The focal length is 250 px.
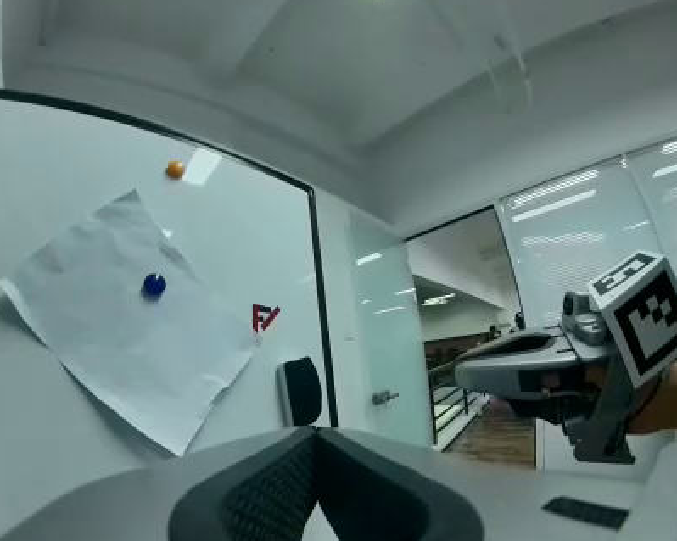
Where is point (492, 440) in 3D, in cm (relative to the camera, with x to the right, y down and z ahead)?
(200.9, 207.5, 258.0)

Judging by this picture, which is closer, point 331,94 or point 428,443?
point 428,443

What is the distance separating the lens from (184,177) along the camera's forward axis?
37.9cm

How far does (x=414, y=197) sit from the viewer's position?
2.560 m

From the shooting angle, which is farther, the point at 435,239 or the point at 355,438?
the point at 435,239

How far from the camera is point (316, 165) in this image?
7.540 feet

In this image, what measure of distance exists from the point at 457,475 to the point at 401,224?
2709mm

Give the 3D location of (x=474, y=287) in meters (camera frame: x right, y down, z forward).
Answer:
(1.320, 0.142, 2.360)

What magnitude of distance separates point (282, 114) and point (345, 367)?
7.097 feet

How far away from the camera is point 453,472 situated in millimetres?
61

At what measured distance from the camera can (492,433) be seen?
109.04 inches

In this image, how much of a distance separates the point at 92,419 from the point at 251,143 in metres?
1.995

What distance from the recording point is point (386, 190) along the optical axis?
279.0cm

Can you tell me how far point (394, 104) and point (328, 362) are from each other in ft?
8.543

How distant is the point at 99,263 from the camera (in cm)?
24.6

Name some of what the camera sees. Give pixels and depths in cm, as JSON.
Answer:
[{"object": "eraser", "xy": [299, 389], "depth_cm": 39.1}]

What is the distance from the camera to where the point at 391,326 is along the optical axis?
6.679 feet

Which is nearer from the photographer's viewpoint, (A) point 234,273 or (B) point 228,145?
(A) point 234,273
